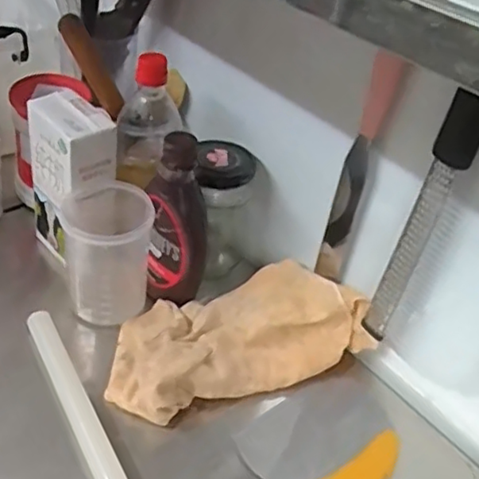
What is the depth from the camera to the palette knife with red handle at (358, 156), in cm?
63.3
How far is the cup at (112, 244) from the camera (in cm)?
70.9
